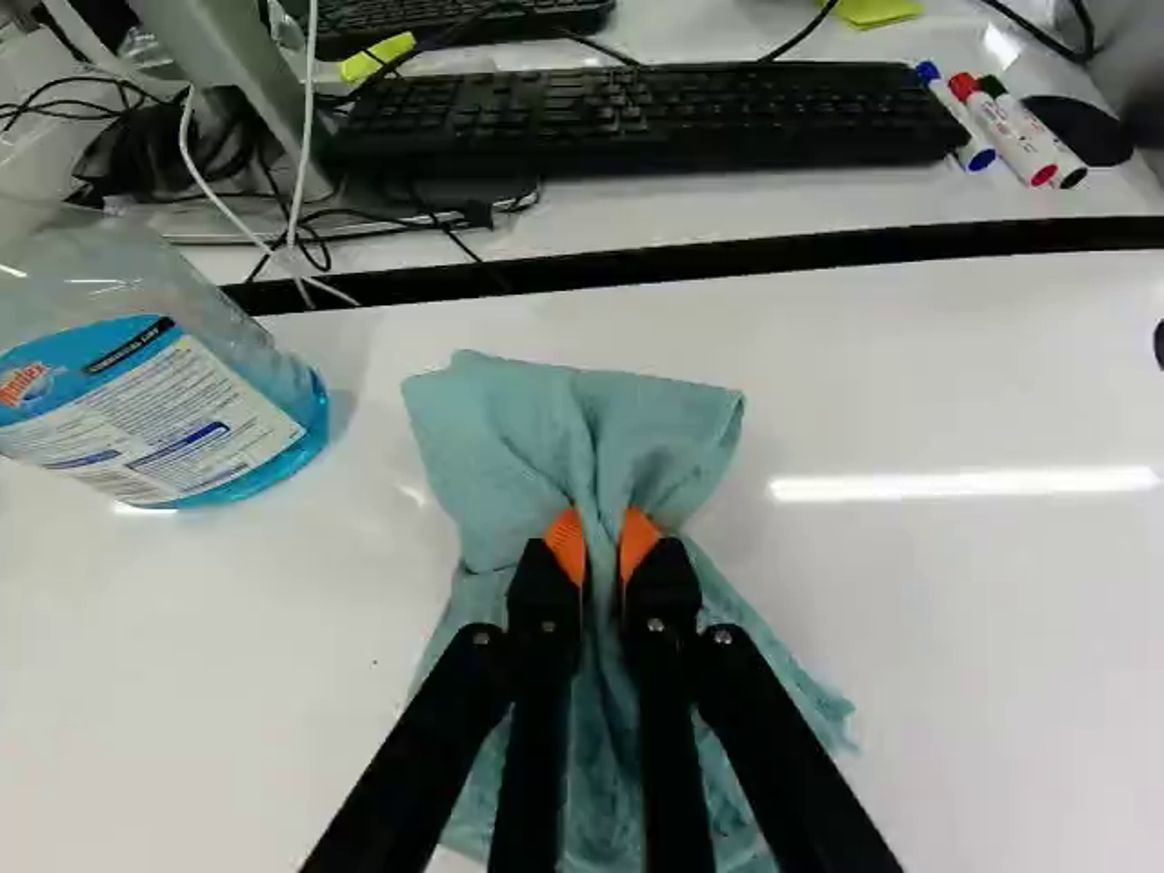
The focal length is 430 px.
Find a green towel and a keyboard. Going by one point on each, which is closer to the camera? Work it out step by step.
Green towel: pixel (522, 441), depth ~ 17.1 cm
Keyboard: pixel (673, 117), depth ~ 29.5 cm
Comparison: 17.1 < 29.5
Closer to the camera: green towel
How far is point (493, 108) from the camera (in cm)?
31.6
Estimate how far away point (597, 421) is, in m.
0.17
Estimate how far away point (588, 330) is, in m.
0.27
